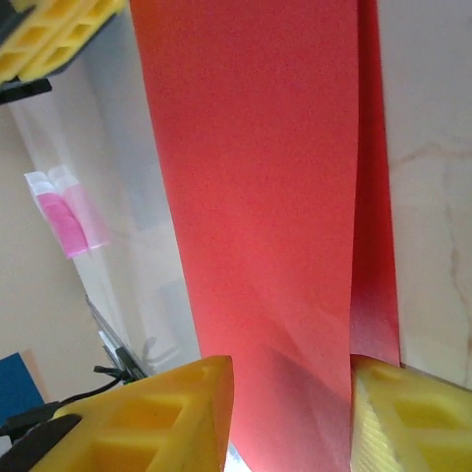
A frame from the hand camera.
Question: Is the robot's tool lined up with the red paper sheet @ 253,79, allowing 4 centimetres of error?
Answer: no

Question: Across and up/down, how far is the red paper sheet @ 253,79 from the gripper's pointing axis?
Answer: left by 0.9 centimetres / up by 6.5 centimetres

